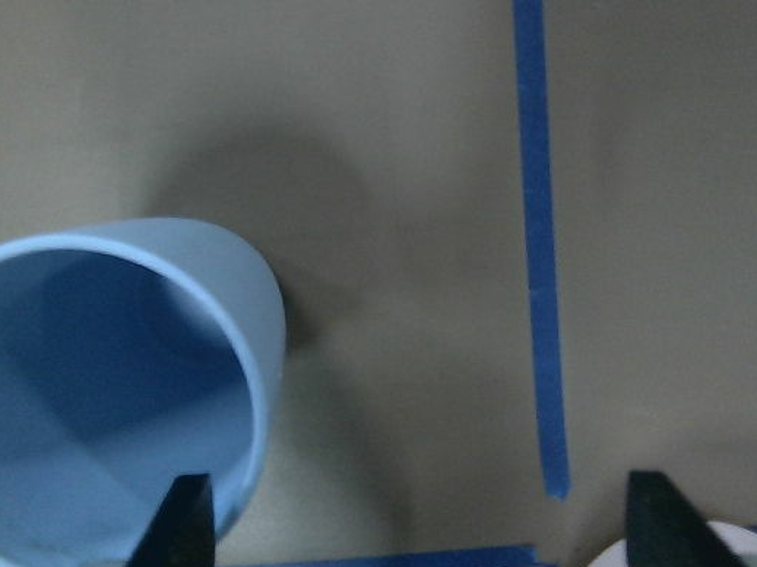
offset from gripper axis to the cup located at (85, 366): left: 0.10 m, then up: 0.01 m
